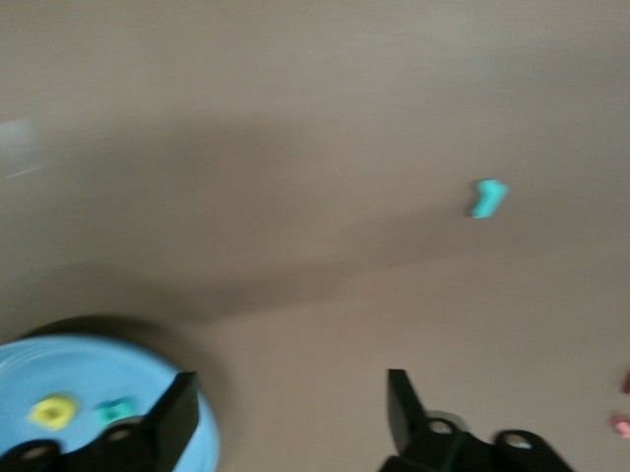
How much further along its pointing direction must the tool tip go to reach the level of the blue plate at pixel (90, 370), in centimetres? No need to be exact. Leave out the unit.
=> 11
How big is the sideways gap from the hand to the blue plate at pixel (90, 370), and which way, in centimetres? No need to be exact. Leave out the unit. Use signs: + is right.
=> -16
